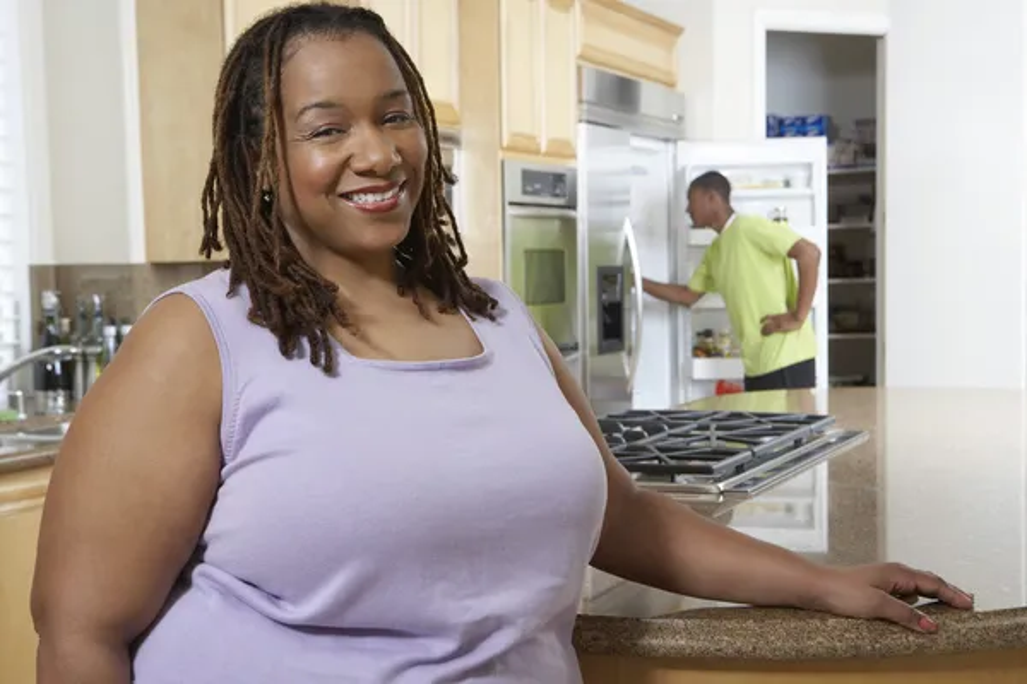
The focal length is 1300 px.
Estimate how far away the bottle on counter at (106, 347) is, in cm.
332.8
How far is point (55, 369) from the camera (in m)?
3.37
